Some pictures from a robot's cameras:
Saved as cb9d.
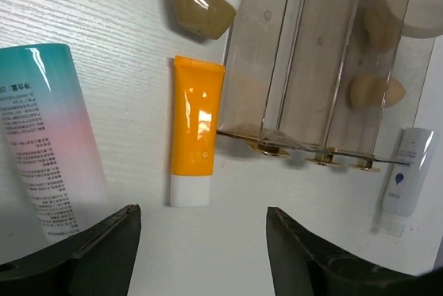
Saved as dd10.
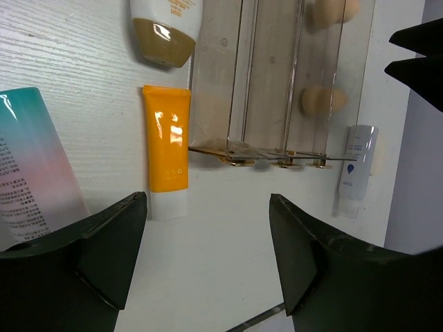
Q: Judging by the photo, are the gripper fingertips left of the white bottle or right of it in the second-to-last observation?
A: left
